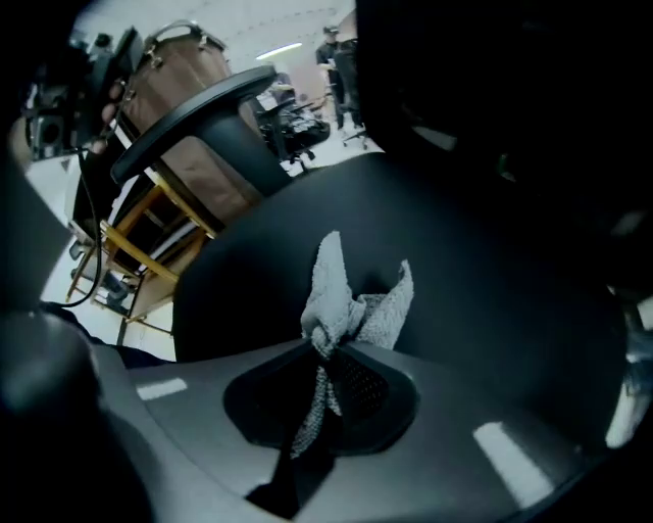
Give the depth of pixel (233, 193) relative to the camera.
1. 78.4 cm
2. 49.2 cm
2
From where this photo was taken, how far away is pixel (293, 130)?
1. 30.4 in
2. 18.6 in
1
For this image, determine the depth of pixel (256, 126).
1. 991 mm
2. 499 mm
2
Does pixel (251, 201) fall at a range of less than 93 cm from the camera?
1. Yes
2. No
1
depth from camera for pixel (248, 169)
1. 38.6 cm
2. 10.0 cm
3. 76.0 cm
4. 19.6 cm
4
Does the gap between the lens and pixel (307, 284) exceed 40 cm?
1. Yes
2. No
2
